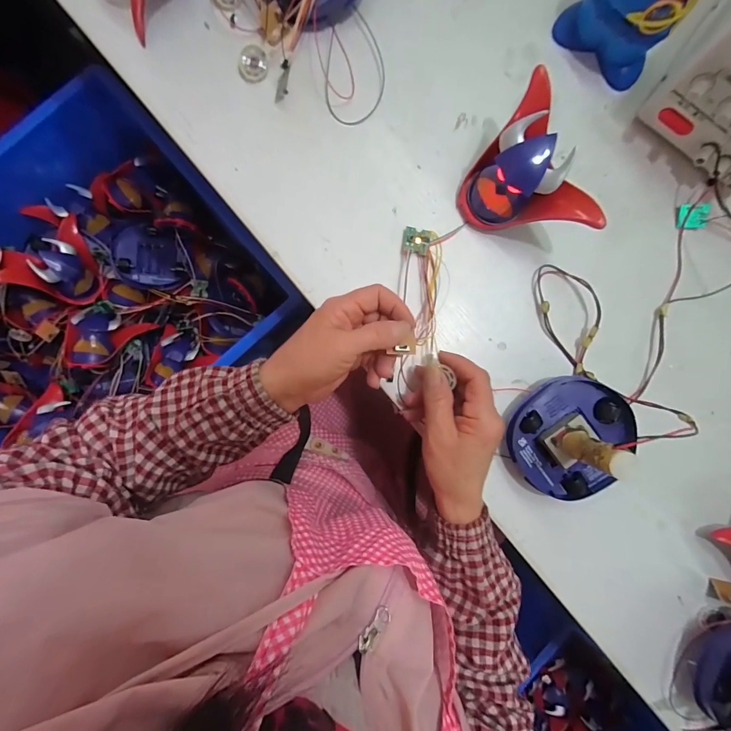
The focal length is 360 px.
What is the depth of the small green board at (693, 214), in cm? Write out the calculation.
Edge pixels: (675, 216), (710, 216)
Actual size ~ 3.4 cm
Apparent size = 710 - 675 = 35 px
Distance from the camera = focal length * actual size / apparent size = 360 * 3.4 / 35 = 35.0 cm
